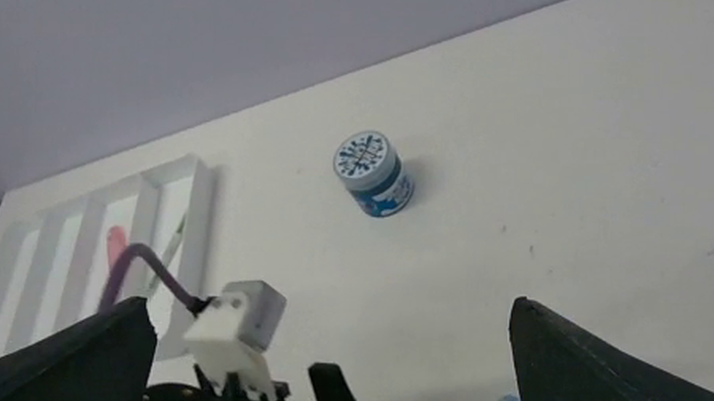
The blue round jar has a width of 2.4 inches.
The estimate for the length of the blue round jar is 3.6 inches.
